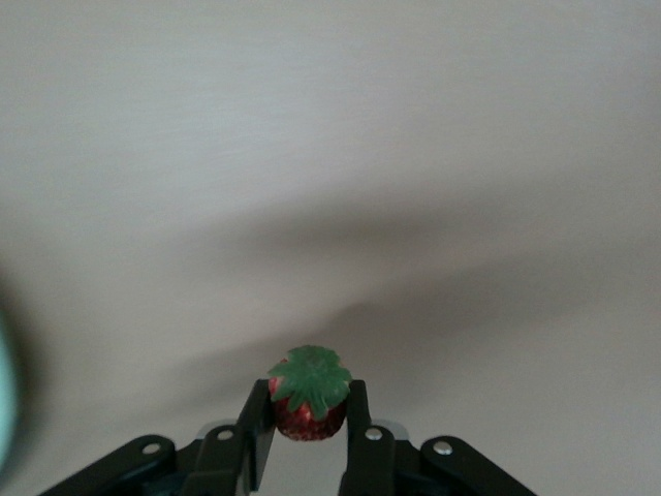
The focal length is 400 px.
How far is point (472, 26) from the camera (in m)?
0.191
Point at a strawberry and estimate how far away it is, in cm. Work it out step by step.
Location: (308, 382)
Opposite edges: (310, 345), (310, 439)
Size in the image = 439 - 345 = 94 px
True size ≈ 3.5 cm
Distance from the camera = focal length × true size / size in the image = 400 × 3.5 / 94 = 14.9 cm
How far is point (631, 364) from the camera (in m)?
0.235
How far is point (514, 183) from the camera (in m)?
0.208
